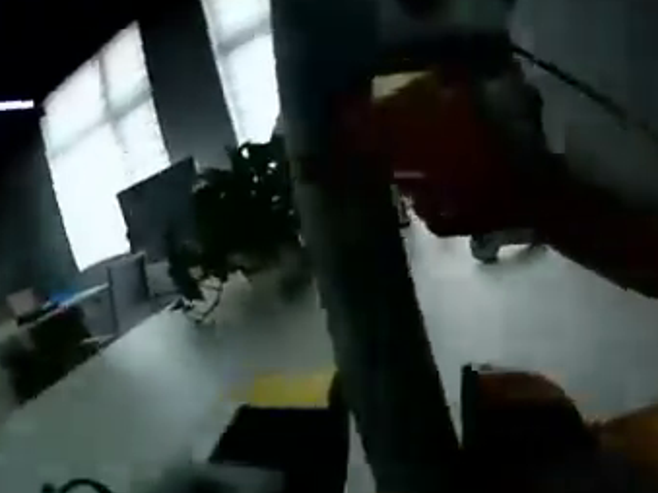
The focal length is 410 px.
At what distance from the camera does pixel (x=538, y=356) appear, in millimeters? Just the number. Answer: 358
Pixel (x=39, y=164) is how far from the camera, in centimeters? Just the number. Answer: 359
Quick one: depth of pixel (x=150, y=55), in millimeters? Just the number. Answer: 2771
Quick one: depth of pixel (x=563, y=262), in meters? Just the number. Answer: 0.53
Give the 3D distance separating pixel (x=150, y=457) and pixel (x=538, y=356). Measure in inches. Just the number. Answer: 18
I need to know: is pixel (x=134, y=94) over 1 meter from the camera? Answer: Yep.
